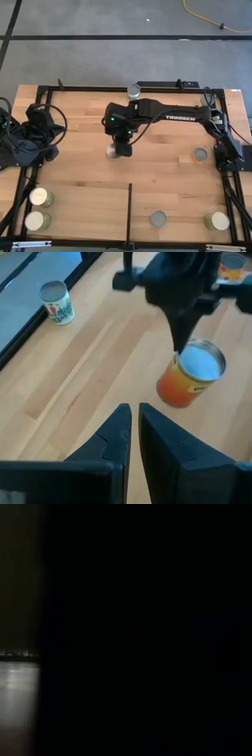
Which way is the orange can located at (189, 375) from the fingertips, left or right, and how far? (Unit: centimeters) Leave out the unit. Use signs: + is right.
9.2
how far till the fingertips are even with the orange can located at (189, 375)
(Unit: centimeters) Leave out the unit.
19.4
